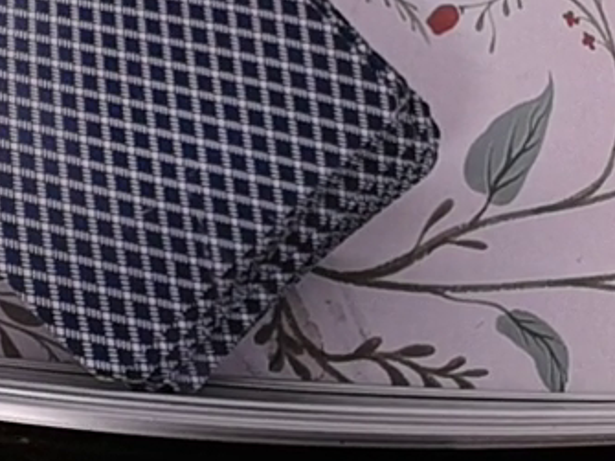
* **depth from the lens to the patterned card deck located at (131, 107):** 3.5 inches
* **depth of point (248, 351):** 4.5 inches
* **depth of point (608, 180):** 5.2 inches
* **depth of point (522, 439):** 3.6 inches
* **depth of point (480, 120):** 5.0 inches
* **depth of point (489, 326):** 4.9 inches
